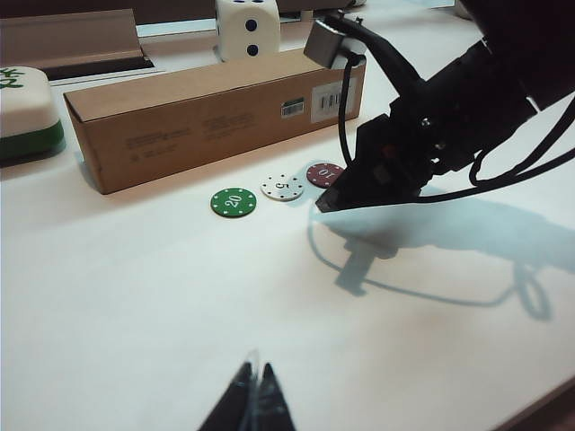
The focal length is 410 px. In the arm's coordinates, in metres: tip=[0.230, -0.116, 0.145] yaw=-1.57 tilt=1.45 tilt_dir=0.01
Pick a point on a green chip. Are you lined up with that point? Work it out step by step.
Green chip: at (230, 202)
Going straight down, the gripper lands: below the picture
Error right in the picture ≈ -0.051 m
Error up in the picture ≈ 0.229 m
Picture right, in the arm's axes = (cos(yaw), sin(yaw)) = (cos(-1.57), sin(-1.57)) = (0.001, -1.000)
Picture up, in the arm's axes = (-sin(yaw), cos(yaw)) = (1.000, 0.001)
Move = error right · picture right + error up · picture up = -0.051 · (0.001, -1.000) + 0.229 · (1.000, 0.001) = (0.229, 0.051) m
Goal = tip + move = (0.230, -0.116) + (0.229, 0.051) = (0.459, -0.065) m
Length of the move = √(0.229² + 0.051²) = 0.235 m
Lined up (within 0.02 m)? 0.235 ≥ 0.02, so no
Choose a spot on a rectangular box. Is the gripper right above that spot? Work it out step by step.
Rectangular box: at (145, 129)
Going straight down, the gripper lands: below the picture
Error right in the picture ≈ -0.120 m
Error up in the picture ≈ 0.258 m
Picture right, in the arm's axes = (cos(yaw), sin(yaw)) = (cos(-1.57), sin(-1.57)) = (0.001, -1.000)
Picture up, in the arm's axes = (-sin(yaw), cos(yaw)) = (1.000, 0.001)
Move = error right · picture right + error up · picture up = -0.120 · (0.001, -1.000) + 0.258 · (1.000, 0.001) = (0.258, 0.120) m
Goal = tip + move = (0.230, -0.116) + (0.258, 0.120) = (0.488, 0.004) m
Length of the move = √(0.258² + 0.120²) = 0.285 m
Lined up (within 0.02 m)? 0.285 ≥ 0.02, so no
